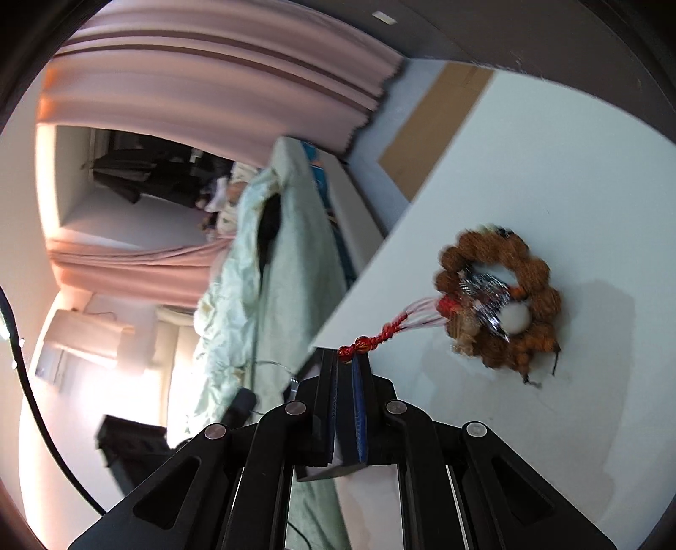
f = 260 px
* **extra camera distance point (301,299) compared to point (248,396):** 30.6 cm.
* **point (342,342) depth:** 31.8 cm.
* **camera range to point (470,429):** 6.4 cm.
